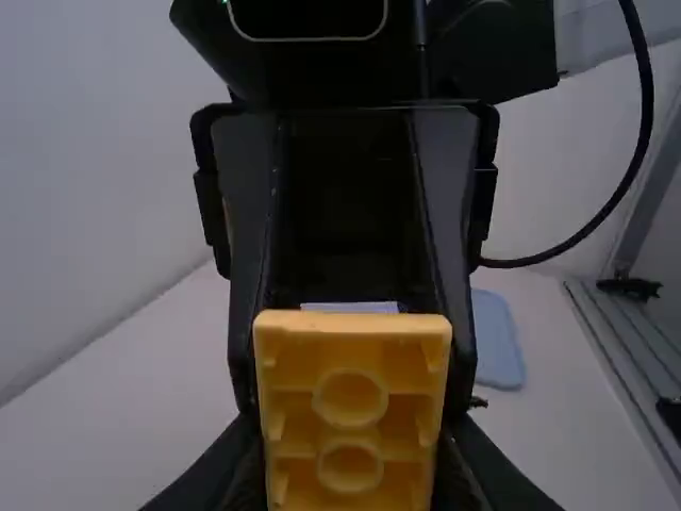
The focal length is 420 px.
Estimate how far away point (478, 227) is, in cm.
15.5
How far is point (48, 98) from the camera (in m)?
0.427
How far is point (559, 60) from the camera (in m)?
0.193
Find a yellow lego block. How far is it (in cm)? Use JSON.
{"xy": [353, 410], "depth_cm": 7.1}
